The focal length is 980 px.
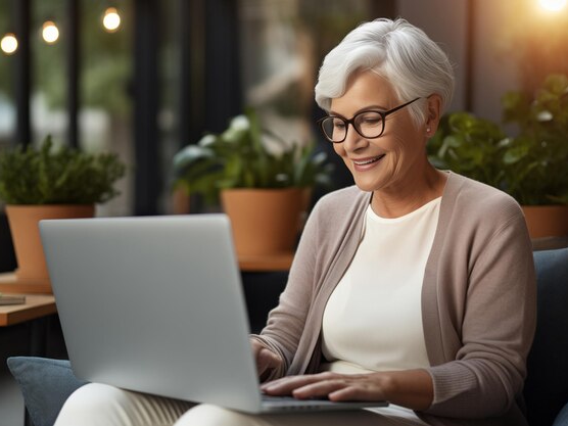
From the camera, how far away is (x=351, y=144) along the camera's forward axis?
196 cm

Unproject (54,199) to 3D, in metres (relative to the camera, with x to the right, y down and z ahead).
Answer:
(-0.65, -0.04, 2.80)

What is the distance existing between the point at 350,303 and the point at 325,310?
0.24ft

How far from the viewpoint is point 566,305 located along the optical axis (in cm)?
218

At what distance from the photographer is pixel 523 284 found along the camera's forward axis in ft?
6.01

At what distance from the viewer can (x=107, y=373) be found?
1780mm

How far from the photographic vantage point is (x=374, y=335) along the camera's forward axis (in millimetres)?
1938

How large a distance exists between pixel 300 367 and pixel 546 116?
4.24 ft

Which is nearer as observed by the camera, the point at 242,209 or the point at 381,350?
the point at 381,350

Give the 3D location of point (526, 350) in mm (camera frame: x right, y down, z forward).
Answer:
(453, 257, 1825)

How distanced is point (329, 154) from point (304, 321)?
417 centimetres

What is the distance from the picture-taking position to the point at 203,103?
7.28 meters

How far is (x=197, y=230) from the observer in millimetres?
1461

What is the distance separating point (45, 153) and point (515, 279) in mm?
1529

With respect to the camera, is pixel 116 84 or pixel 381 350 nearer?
pixel 381 350

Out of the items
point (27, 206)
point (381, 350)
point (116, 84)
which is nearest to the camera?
point (381, 350)

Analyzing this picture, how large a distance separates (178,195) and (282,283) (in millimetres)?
3315

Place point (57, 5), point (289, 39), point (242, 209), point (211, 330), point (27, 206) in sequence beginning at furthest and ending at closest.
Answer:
point (289, 39) → point (57, 5) → point (242, 209) → point (27, 206) → point (211, 330)

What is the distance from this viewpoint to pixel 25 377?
81.3 inches

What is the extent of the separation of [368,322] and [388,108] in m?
0.43

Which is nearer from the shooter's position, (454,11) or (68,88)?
(454,11)

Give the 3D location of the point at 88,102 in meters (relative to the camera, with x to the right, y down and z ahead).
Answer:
(-1.02, -0.58, 5.13)

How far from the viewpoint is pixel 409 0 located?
398cm
